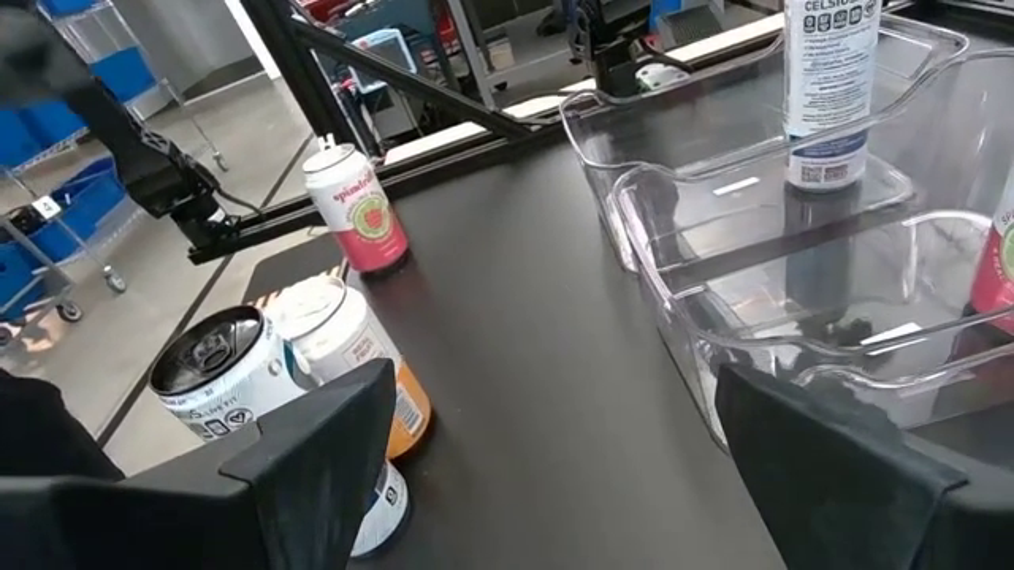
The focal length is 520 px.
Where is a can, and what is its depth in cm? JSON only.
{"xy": [343, 184], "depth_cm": 50.0}
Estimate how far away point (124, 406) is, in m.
2.252
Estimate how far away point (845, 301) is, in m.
0.338
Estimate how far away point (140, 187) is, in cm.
66.9
